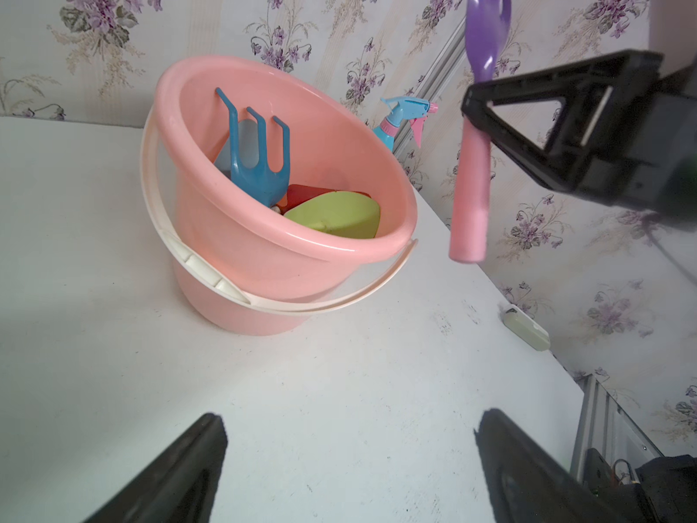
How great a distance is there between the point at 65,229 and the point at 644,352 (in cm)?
97.6

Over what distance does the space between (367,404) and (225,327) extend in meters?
0.175

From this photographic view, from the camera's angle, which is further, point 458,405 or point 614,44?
point 614,44

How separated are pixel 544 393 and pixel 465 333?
0.187 m

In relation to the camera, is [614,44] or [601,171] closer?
[601,171]

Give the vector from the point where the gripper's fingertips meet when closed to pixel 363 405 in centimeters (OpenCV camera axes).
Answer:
(1.5, 10.3, 23.7)

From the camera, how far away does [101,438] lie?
0.712 ft

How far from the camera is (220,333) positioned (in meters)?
0.300

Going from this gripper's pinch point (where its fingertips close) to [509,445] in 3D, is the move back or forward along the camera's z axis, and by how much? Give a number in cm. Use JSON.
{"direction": "back", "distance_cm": 1.7}

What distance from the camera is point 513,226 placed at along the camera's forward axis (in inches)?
28.47

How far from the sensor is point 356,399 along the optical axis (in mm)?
333

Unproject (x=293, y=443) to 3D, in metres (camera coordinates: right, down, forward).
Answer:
(-0.051, 0.158, 0.277)

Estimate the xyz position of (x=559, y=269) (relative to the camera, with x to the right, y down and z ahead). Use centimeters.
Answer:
(49.5, 1.6, 67.7)

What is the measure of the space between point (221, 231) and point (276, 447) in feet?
0.633

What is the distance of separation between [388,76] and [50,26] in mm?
566

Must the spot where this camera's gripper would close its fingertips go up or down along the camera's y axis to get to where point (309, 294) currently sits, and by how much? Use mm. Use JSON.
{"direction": "up", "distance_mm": 25}

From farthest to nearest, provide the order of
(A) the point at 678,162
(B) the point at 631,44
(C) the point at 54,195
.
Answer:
(B) the point at 631,44 → (C) the point at 54,195 → (A) the point at 678,162

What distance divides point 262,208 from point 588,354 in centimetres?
82.2

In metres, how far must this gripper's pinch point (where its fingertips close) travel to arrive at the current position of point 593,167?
0.166

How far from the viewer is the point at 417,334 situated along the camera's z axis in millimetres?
447

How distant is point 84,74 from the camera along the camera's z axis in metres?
0.358

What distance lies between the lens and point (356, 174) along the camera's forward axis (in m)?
0.328

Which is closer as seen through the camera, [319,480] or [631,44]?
[319,480]

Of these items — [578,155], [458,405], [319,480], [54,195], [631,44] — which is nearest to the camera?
[578,155]

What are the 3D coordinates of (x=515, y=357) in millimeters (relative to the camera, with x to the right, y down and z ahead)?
(316, 170, 550)

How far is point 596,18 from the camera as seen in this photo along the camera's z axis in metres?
0.555

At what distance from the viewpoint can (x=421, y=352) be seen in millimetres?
429
